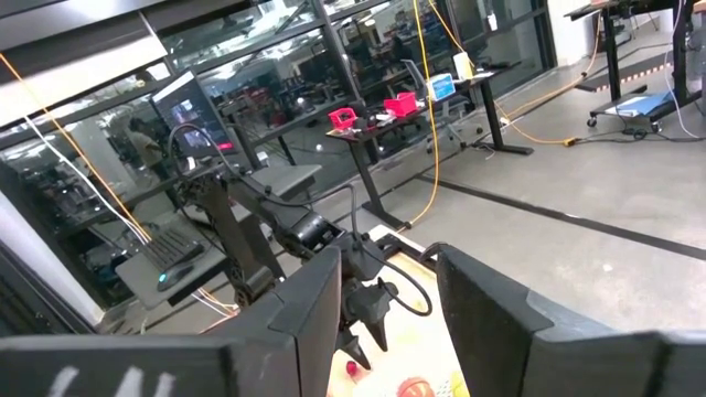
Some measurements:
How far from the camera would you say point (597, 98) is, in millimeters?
3710 mm
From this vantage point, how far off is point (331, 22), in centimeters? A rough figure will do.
365 cm
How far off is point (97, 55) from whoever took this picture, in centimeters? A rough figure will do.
303 cm
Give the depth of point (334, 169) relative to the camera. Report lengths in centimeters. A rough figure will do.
413 cm
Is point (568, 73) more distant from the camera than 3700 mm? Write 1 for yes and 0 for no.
1
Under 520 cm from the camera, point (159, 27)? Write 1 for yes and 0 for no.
1
